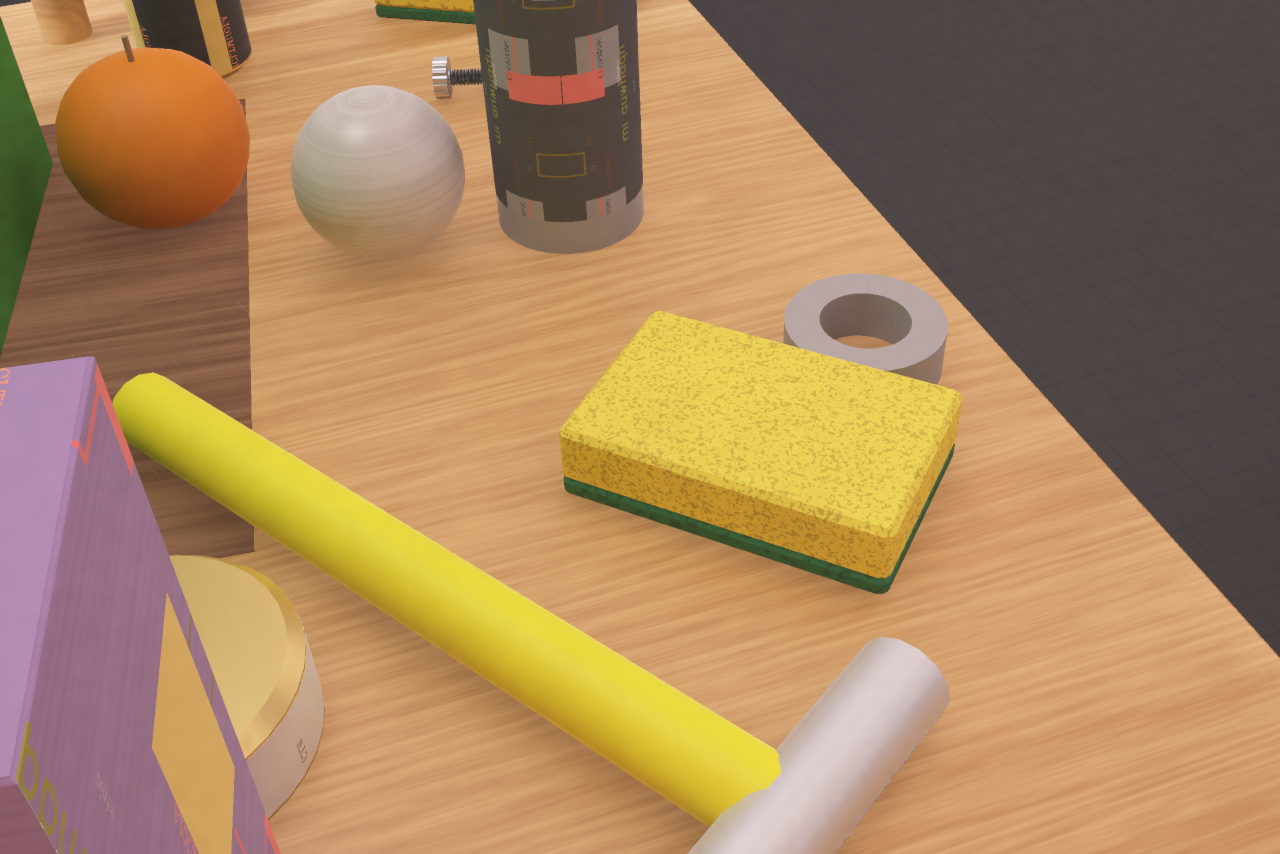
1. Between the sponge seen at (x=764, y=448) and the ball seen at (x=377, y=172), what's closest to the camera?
the sponge
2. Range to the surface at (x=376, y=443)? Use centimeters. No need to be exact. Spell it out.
forty-seven centimetres
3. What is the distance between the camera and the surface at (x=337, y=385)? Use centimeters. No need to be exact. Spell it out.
forty-nine centimetres
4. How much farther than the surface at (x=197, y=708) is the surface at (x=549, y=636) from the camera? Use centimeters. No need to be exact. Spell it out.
eleven centimetres
